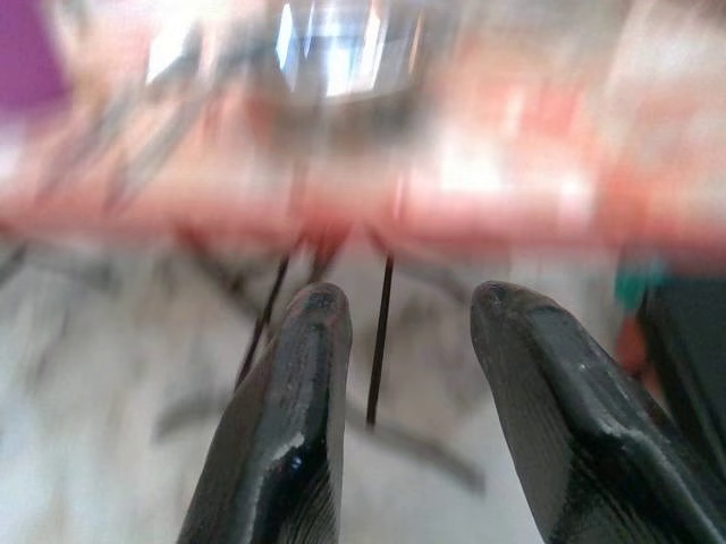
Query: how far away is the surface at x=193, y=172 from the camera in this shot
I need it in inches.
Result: Around 9.6in
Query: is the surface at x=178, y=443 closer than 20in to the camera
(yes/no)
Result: No
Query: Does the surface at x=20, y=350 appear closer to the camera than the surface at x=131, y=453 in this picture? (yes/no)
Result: No
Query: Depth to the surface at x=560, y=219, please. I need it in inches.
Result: Around 9.6in
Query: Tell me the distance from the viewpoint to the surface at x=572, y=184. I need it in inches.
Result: Around 9.6in
